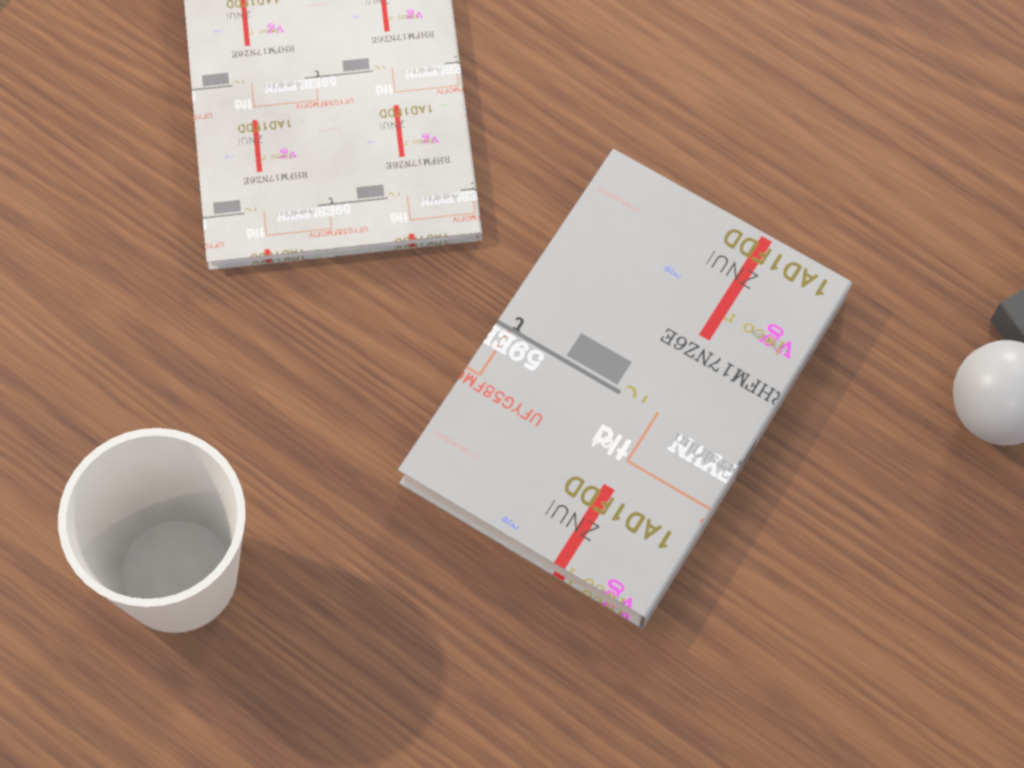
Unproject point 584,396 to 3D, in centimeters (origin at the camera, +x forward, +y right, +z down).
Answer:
(105.3, 3.2, 0.6)

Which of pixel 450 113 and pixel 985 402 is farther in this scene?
pixel 450 113

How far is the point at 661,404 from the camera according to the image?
1052 mm

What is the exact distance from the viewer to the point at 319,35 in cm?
112.6

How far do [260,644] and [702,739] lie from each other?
0.643 ft

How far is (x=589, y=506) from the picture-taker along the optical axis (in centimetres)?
103.5

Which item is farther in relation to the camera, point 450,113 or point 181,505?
point 450,113

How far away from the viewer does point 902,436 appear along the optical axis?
106.9 cm

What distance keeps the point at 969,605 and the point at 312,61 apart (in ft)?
1.297

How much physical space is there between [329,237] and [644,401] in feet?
0.543

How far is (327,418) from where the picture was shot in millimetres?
1068

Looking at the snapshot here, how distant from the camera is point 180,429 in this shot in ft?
3.496

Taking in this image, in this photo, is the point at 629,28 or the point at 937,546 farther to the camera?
the point at 629,28

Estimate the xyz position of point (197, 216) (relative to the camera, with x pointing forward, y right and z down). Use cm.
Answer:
(110.3, -14.6, -7.8)

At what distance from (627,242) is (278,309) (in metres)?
0.163

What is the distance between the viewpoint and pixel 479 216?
3.592 ft

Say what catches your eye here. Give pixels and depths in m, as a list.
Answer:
- cup [156, 527]: 1.045 m

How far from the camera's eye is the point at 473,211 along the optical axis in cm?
109.4
